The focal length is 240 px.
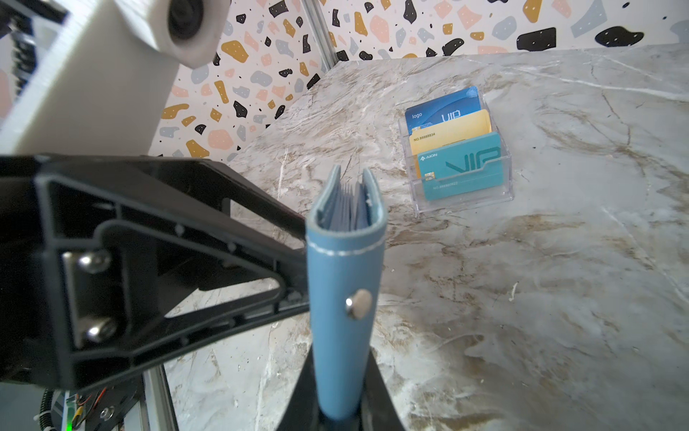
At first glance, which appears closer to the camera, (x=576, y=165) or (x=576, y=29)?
(x=576, y=165)

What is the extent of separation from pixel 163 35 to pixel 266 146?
1.700 ft

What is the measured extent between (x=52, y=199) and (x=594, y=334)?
0.301m

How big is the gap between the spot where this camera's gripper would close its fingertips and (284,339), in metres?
0.202

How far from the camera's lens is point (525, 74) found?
0.377 metres

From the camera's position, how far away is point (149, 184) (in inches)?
3.13

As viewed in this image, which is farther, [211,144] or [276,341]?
[211,144]

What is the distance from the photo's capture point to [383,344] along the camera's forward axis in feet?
0.748

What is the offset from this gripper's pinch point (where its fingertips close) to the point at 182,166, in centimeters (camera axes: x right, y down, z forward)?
(-7.4, -7.1, 2.1)

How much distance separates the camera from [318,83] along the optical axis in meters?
0.691

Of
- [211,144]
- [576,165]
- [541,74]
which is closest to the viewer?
[576,165]

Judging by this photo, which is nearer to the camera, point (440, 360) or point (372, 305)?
point (372, 305)

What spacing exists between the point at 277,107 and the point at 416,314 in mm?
665

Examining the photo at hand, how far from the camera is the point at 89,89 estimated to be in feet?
0.269

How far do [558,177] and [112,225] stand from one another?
0.359 meters

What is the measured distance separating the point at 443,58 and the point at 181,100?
59.2cm

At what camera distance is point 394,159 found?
1.237 feet

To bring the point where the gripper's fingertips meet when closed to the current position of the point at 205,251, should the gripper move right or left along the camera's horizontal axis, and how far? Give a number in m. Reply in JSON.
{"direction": "left", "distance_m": 0.042}

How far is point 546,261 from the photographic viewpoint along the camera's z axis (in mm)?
218

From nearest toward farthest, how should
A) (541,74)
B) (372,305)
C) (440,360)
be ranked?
1. (372,305)
2. (440,360)
3. (541,74)

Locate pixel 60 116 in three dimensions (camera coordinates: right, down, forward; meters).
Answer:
(-0.093, -0.030, 0.080)

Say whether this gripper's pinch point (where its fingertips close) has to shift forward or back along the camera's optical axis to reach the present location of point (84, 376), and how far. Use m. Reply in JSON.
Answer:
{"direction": "back", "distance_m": 0.022}

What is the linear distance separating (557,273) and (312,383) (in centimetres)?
24.3

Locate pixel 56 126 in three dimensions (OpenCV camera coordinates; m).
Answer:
(-0.094, -0.027, 0.080)

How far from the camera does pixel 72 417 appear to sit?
315mm

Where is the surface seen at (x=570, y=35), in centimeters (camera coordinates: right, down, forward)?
(36.8, -26.5, 38.5)

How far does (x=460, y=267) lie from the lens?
0.243 m
